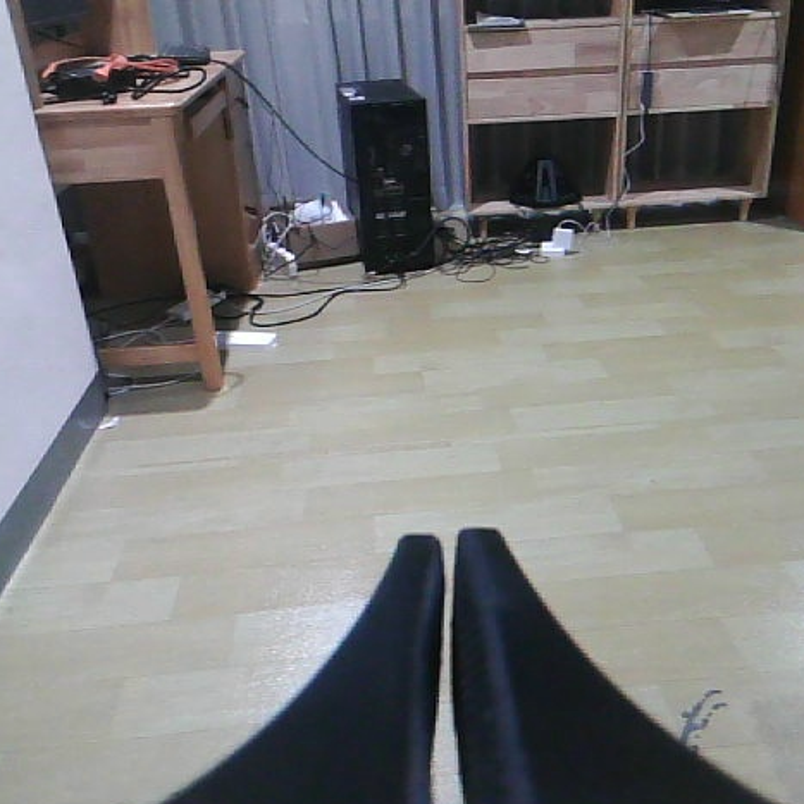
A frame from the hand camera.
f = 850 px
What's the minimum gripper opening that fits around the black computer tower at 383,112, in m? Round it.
0.27 m

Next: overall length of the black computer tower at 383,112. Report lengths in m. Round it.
0.67 m

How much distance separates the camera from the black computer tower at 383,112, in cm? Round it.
275 cm

